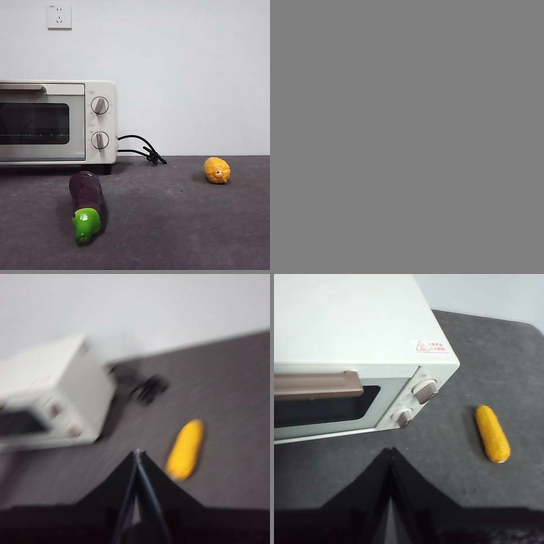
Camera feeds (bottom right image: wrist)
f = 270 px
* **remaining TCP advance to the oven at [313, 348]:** 170mm
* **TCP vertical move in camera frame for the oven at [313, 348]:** up
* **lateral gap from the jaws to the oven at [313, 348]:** left by 78mm
